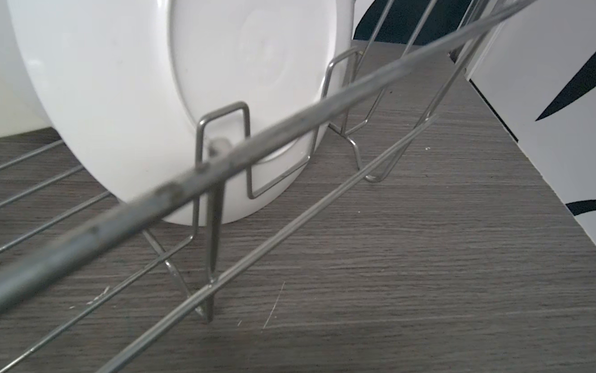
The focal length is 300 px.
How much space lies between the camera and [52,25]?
9.3cm

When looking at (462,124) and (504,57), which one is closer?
(462,124)

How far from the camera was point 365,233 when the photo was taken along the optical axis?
7.98 inches

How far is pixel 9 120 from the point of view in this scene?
0.530ft

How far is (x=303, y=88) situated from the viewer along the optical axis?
0.17 metres

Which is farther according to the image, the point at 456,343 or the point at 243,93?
the point at 456,343

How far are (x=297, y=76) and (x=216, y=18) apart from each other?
5.1 cm

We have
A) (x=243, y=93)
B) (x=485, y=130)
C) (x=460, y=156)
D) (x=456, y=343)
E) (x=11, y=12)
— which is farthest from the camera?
(x=485, y=130)

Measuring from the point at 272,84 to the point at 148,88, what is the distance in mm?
59

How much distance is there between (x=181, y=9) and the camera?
0.367 feet

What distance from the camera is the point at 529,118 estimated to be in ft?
1.24

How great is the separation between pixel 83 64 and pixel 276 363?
0.457 feet

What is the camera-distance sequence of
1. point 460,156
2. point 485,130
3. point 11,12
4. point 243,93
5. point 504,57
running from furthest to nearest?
1. point 504,57
2. point 485,130
3. point 460,156
4. point 243,93
5. point 11,12

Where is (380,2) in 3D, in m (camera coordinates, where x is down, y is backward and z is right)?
(-0.216, -0.419, 0.102)

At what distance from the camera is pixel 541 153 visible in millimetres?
359

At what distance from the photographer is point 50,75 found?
9.7 centimetres

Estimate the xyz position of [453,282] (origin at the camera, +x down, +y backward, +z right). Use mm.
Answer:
(56, -189, 95)

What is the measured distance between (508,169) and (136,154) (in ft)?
0.95

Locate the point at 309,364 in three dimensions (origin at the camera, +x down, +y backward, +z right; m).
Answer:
(0.082, -0.141, 0.005)

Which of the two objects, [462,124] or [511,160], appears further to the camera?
[462,124]

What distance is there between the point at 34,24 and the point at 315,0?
0.12 metres

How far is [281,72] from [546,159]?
34.1 centimetres

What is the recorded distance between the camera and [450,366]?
154 mm
